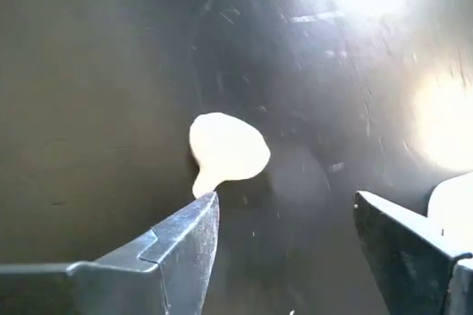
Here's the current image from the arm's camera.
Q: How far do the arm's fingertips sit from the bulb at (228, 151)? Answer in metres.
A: 0.050
